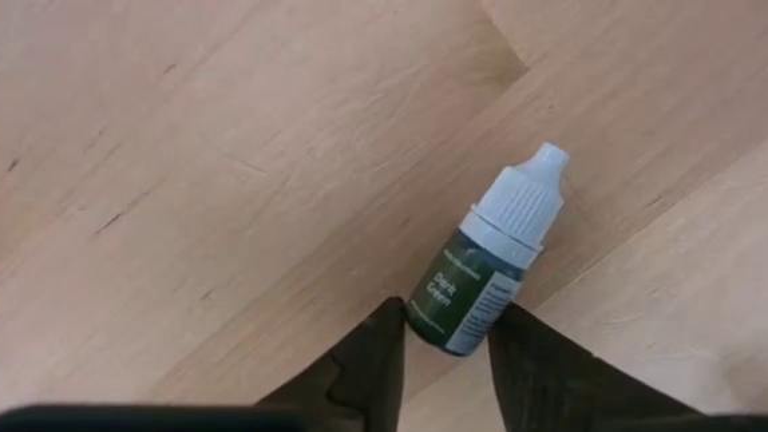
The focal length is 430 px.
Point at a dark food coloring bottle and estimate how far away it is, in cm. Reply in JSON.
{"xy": [464, 293], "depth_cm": 8.9}
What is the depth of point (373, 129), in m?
0.102
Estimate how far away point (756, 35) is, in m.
0.098
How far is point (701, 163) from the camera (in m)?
0.104
